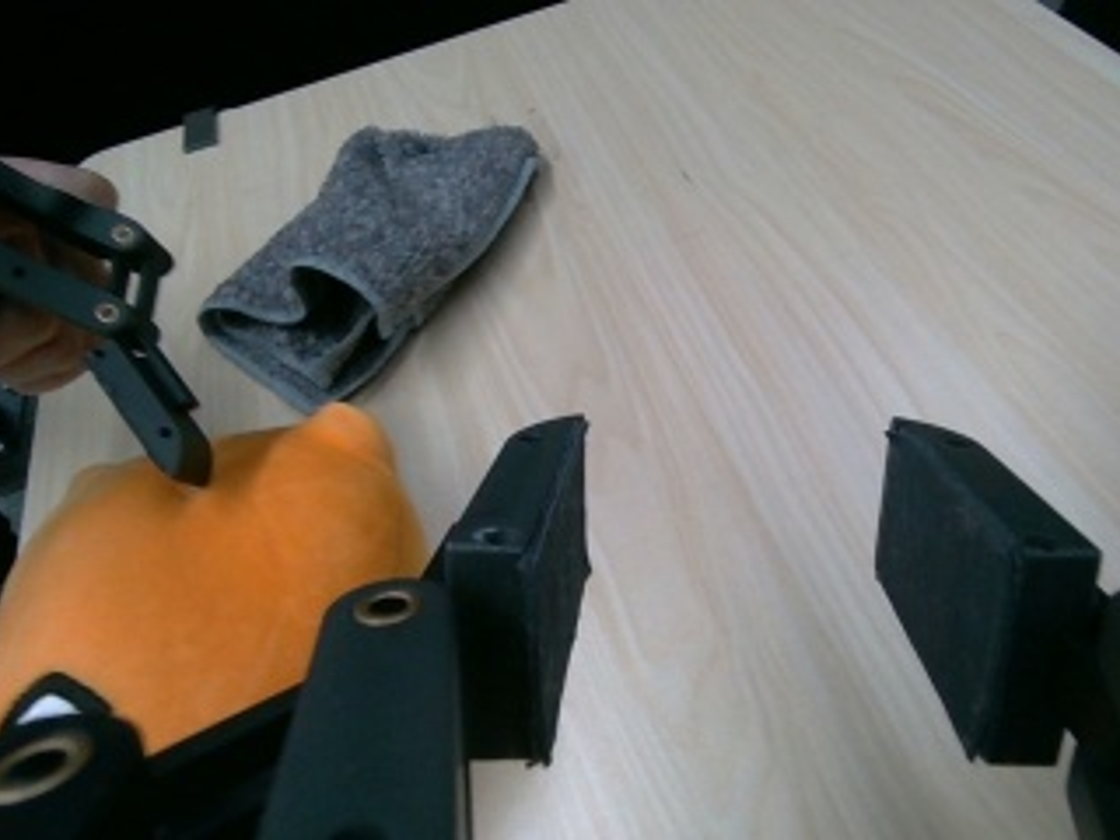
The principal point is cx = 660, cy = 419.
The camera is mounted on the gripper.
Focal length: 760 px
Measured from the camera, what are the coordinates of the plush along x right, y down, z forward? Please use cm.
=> [-12.0, 4.0, 18.6]
